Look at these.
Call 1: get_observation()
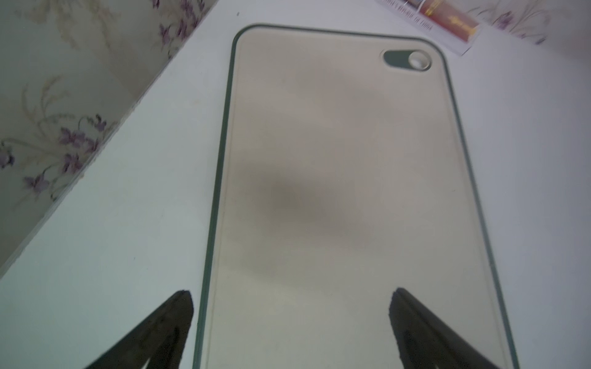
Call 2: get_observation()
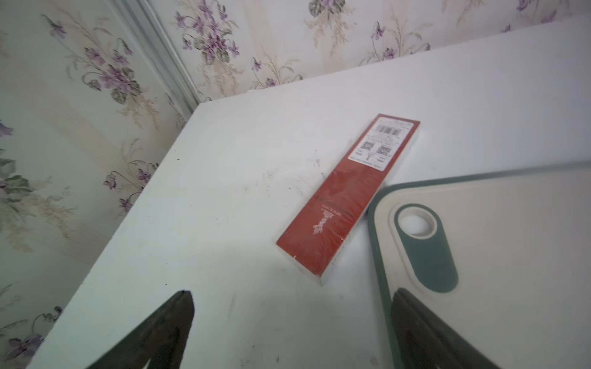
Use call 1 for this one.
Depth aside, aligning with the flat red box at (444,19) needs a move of 0.239 m right and 0.156 m up.
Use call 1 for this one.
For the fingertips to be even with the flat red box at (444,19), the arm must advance 0.337 m.
